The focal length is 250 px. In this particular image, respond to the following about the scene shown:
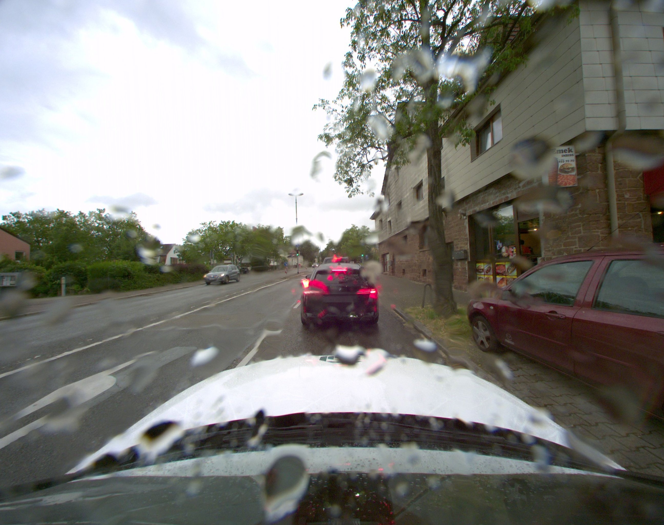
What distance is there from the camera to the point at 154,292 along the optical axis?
16.2 m

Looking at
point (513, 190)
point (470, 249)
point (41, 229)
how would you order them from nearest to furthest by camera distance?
1. point (513, 190)
2. point (470, 249)
3. point (41, 229)

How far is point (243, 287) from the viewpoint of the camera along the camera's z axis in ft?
52.4

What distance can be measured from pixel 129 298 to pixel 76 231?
35.9 metres

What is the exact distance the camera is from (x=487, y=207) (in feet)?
28.0

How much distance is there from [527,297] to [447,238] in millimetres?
8989

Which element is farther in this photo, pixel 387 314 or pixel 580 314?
pixel 387 314

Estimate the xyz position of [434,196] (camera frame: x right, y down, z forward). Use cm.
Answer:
(235, -152, 594)

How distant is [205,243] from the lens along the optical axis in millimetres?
51957

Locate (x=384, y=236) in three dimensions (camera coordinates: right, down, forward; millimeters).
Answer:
(4476, -2224, 22994)

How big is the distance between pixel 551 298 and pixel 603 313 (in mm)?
498

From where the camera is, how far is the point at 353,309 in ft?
17.6

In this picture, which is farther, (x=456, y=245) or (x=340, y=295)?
(x=456, y=245)

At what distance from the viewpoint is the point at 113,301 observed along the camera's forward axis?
13.2 m

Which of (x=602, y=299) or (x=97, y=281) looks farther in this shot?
(x=97, y=281)

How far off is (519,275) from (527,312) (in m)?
0.53

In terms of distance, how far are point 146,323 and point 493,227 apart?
11.0 meters

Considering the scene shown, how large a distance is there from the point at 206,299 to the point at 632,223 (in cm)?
1372

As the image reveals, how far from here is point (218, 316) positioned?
725cm

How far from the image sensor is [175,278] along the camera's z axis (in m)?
22.4

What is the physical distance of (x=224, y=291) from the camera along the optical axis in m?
14.6

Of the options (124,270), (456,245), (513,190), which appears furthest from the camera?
(124,270)

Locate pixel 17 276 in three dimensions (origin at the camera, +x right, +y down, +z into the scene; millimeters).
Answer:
(-20288, 984, 15795)
